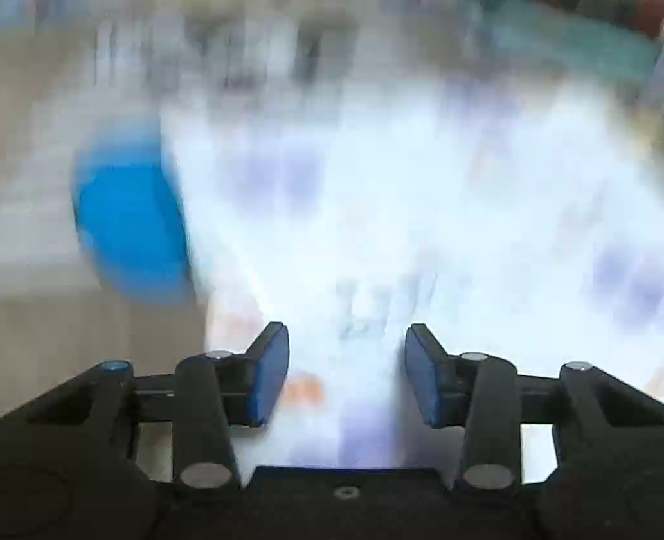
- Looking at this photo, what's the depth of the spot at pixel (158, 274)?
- Approximately 20.6 cm
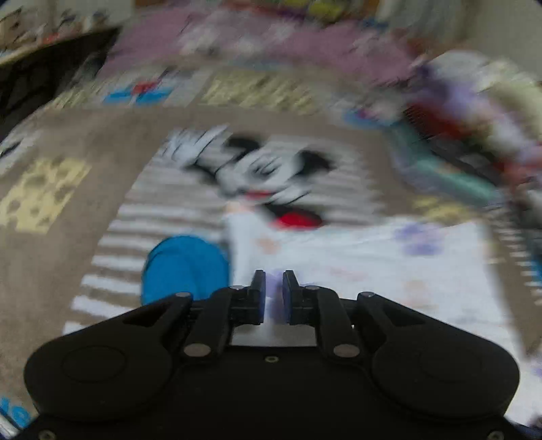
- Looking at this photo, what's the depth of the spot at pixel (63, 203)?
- Approximately 21.9 cm
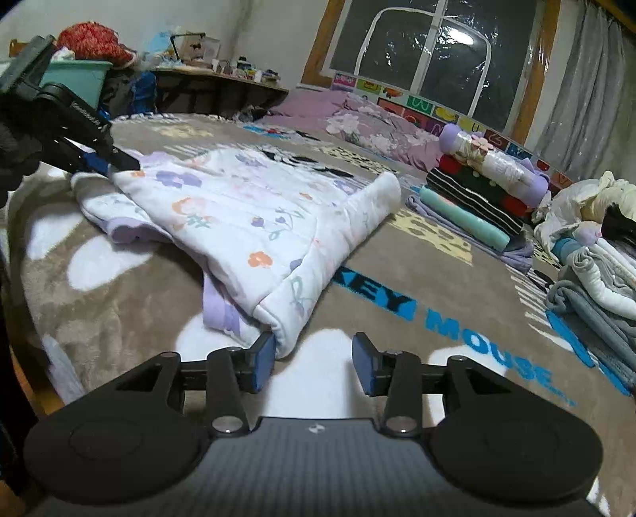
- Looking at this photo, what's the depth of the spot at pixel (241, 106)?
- Approximately 202.4 cm
